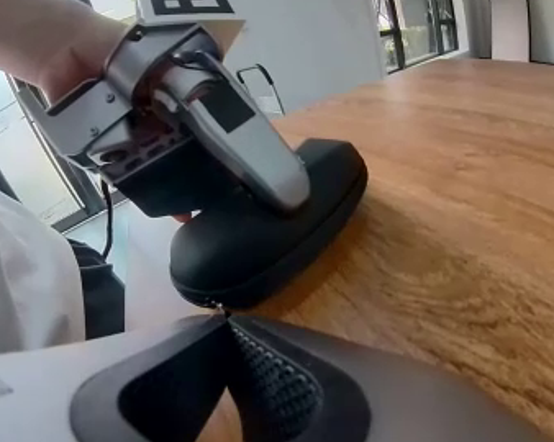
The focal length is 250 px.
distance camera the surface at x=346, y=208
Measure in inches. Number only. 5.9
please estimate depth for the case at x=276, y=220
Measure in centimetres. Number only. 12.7
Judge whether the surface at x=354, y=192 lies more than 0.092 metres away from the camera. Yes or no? Yes
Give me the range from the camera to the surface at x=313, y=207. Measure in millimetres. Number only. 135
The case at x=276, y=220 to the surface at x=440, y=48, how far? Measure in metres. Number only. 5.569
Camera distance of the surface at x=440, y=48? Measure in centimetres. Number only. 363.7
